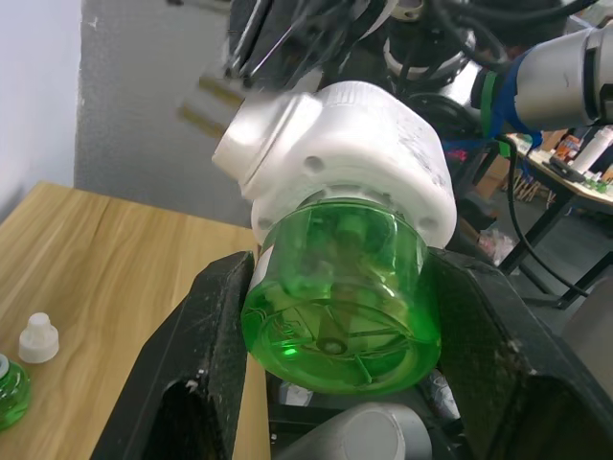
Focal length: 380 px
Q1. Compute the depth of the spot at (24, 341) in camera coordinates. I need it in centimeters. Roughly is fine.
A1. 29 centimeters.

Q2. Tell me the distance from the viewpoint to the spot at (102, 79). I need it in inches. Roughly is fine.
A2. 24 inches.

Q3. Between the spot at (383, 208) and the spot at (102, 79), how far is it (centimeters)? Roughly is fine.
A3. 69 centimeters.

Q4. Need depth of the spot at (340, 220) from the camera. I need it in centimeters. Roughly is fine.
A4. 9 centimeters.

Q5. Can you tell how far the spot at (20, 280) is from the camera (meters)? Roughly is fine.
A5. 0.37 meters.

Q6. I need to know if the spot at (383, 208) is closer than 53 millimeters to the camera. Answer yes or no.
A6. No.

